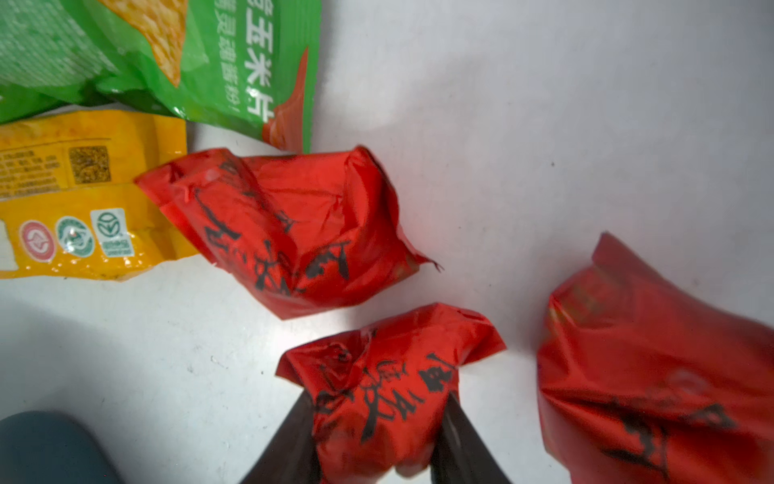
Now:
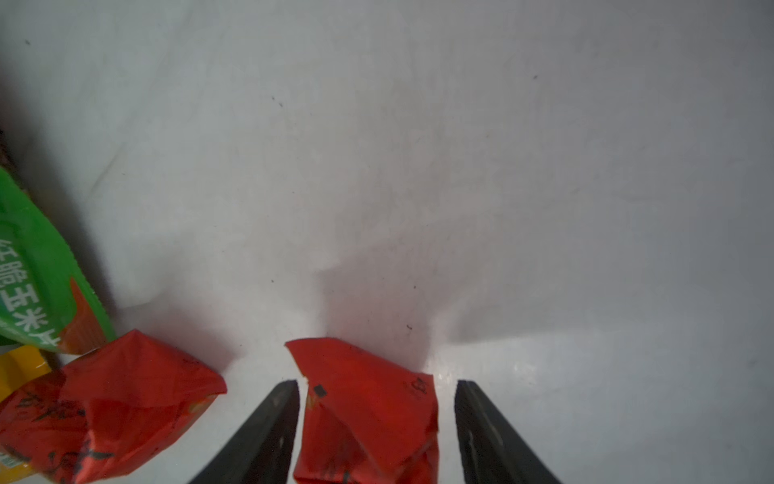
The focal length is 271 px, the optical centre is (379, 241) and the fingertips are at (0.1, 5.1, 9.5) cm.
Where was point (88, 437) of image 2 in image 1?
[346, 237]
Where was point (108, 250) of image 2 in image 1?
[347, 43]
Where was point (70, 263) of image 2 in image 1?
[313, 29]
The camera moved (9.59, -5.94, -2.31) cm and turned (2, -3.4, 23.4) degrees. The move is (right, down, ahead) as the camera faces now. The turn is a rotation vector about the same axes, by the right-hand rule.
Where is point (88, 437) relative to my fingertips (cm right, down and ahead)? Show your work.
Match in image 1: (346, 237)
Lens distortion: small
Without the rotation = (346, 237) rotated by (-2, 3.4, -23.4) degrees = (365, 256)
Disparity in x = 365 - 88 = 277 px
Pixels from centre = 365 - 379 = -14 px
Depth = (focal length * move right - pixels from centre * move ahead) / disparity = (271 * 9.59 - (-14) * (-2.31)) / 277 = (2598.89 - 32.34) / 277 = 2566.55 / 277 = 9.3 cm
Right of the camera ≈ -10.0 cm
Down from the camera ≈ 6.3 cm
Offset = (right, down, depth) - fingertips = (-10.0, 6.3, 9.3) - (0.1, 5.1, 9.5) = (-10.1, 1.2, -0.2) cm
Between the fingers? no
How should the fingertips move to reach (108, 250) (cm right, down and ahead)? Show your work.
Match in image 1: (347, 43)
Lens distortion: small
Without the rotation = (347, 43) rotated by (-2, 3.4, -23.4) degrees = (292, 84)
Disparity in x = 292 - 108 = 184 px
Pixels from centre = 292 - 379 = -87 px
Depth = (focal length * move right - pixels from centre * move ahead) / disparity = (271 * 9.59 - (-87) * (-2.31)) / 184 = (2598.89 - 200.97) / 184 = 2397.92 / 184 = 13.0 cm
Right of the camera = (x - centre x) * depth / focal length = (108 - 379) * 13.0 / 271 = -13.0 cm
Down from the camera = (y - centre y) * depth / focal length = (250 - 241) * 13.0 / 271 = 0.4 cm
Offset = (right, down, depth) - fingertips = (-13.0, 0.4, 13.0) - (0.1, 5.1, 9.5) = (-13.1, -4.7, 3.5) cm
Between the fingers? no
